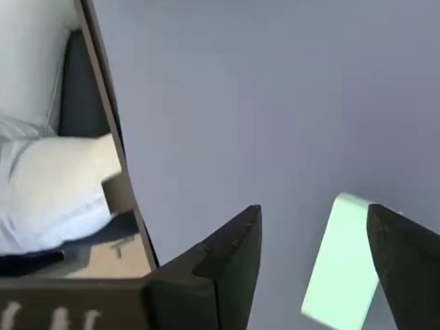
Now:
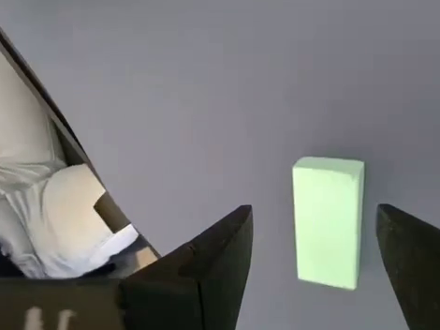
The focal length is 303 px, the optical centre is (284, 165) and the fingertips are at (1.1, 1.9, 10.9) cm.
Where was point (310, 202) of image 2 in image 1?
[338, 235]
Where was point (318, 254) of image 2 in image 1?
[331, 283]
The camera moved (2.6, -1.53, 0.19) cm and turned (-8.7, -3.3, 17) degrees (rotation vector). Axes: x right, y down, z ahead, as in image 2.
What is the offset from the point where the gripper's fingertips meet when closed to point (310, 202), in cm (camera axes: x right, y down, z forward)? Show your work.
In image 1: (338, 235)
Lens distortion: small
Without the rotation = (338, 235) rotated by (8.7, 3.3, -17) degrees = (366, 168)
Disparity in x = 366 - 310 = 56 px
Pixels from centre = 366 - 284 = 82 px
Depth = (focal length × move right - pixels from centre × move ahead) / disparity = (303 × 2.6 - 82 × 0.19) / 56 = (787.8 - 15.58) / 56 = 772.22 / 56 = 13.8 cm
Right of the camera = (x - centre x) × depth / focal length = (310 - 284) × 13.8 / 303 = 1.2 cm
Down from the camera = (y - centre y) × depth / focal length = (202 - 165) × 13.8 / 303 = 1.7 cm
Offset = (right, down, depth) - fingertips = (1.2, 1.7, 13.8) - (1.1, 1.9, 10.9) = (0.1, -0.2, 2.9) cm
Between the fingers? no
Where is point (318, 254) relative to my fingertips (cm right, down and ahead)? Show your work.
In image 1: (331, 283)
Lens distortion: small
Without the rotation = (331, 283) rotated by (8.7, 3.3, -17) degrees = (372, 214)
Disparity in x = 372 - 318 = 54 px
Pixels from centre = 372 - 284 = 88 px
Depth = (focal length × move right - pixels from centre × move ahead) / disparity = (303 × 2.6 - 88 × 0.19) / 54 = (787.8 - 16.72) / 54 = 771.08 / 54 = 14.3 cm
Right of the camera = (x - centre x) × depth / focal length = (318 - 284) × 14.3 / 303 = 1.6 cm
Down from the camera = (y - centre y) × depth / focal length = (254 - 165) × 14.3 / 303 = 4.2 cm
Offset = (right, down, depth) - fingertips = (1.6, 4.2, 14.3) - (1.1, 1.9, 10.9) = (0.5, 2.3, 3.4) cm
Between the fingers? no
